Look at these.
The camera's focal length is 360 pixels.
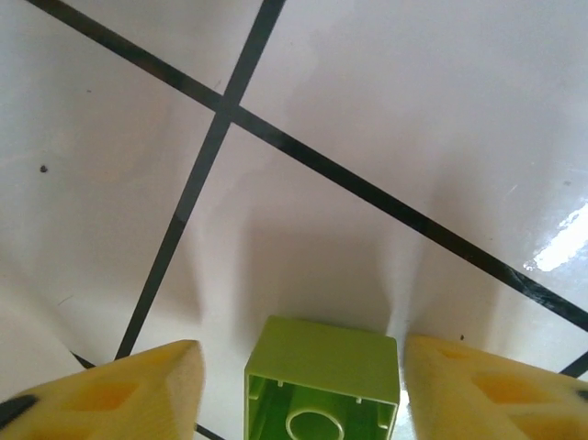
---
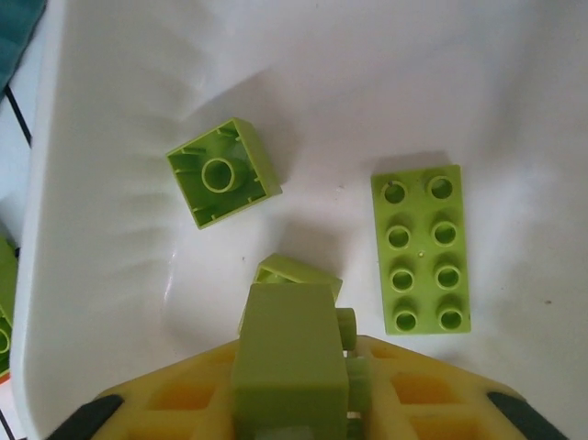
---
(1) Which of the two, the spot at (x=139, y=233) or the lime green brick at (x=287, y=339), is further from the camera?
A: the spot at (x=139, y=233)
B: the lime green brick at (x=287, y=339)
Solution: A
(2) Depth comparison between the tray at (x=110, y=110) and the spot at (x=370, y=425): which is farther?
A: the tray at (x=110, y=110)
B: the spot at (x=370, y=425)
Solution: A
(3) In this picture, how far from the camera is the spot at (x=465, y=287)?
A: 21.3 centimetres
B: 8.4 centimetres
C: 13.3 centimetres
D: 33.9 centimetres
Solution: C
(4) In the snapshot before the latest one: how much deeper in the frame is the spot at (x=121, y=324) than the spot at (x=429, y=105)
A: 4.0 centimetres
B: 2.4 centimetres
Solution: A
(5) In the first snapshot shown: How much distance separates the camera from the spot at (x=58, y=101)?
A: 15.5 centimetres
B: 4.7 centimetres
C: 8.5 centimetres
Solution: C
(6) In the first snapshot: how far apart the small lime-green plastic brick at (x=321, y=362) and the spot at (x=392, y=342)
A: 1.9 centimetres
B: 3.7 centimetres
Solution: A
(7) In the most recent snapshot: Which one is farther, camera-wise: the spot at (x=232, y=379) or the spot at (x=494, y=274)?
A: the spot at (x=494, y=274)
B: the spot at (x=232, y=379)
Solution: A
